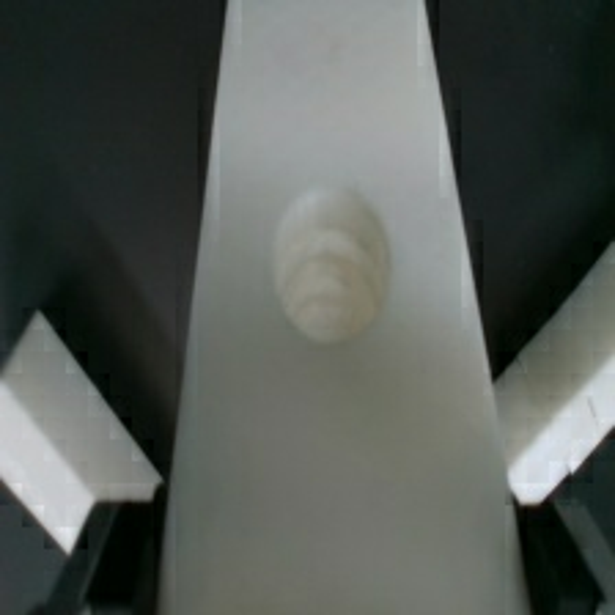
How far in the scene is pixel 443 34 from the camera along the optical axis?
0.171m

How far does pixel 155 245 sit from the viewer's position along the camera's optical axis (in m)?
0.179

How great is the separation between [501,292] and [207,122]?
0.451ft

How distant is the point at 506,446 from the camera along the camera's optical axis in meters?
0.194

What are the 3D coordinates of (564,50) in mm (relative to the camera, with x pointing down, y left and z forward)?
(-58, -103, 177)

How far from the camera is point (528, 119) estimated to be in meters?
0.183

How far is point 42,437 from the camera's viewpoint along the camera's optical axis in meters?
0.163

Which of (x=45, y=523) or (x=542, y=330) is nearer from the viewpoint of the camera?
(x=45, y=523)

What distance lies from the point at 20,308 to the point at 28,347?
0.017 metres

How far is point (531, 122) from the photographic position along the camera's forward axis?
0.183 m

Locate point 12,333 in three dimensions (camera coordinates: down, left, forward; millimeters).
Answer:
(7, 125, 181)

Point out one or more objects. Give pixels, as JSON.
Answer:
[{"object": "rounded white bump", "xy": [330, 259]}, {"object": "panel", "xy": [330, 440]}]

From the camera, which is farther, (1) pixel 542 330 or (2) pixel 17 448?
(1) pixel 542 330

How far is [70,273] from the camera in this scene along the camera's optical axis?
17.8 cm

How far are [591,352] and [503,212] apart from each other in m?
0.050

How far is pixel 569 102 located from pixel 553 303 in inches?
2.09

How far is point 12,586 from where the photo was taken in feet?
0.701
